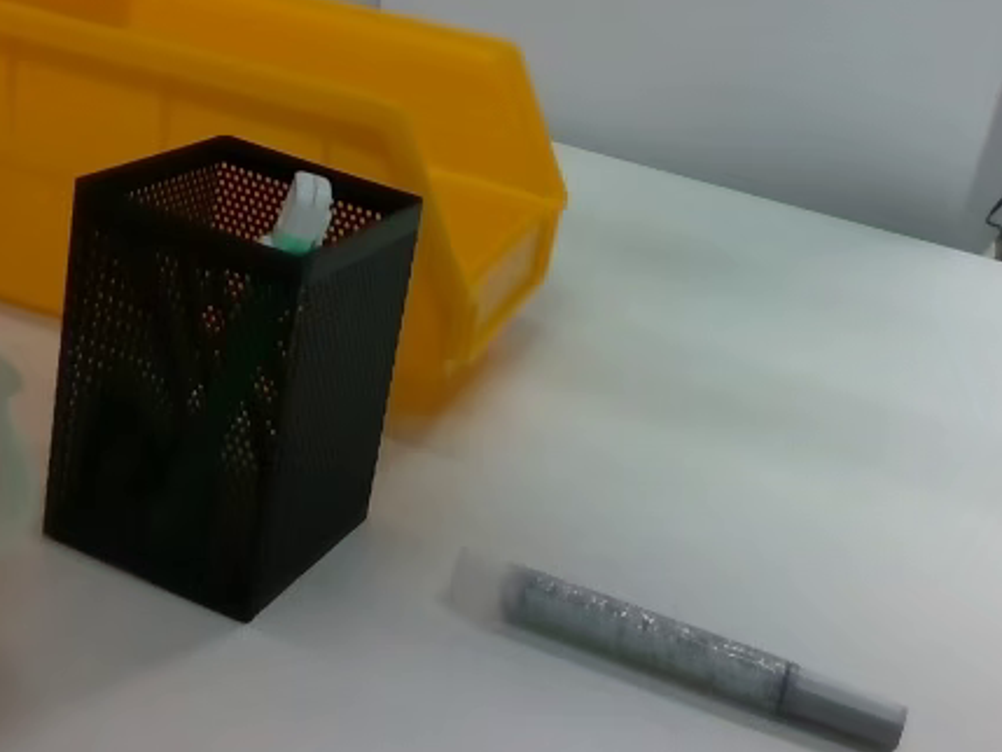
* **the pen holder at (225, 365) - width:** 0.10 meters
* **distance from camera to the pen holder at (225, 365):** 0.37 meters
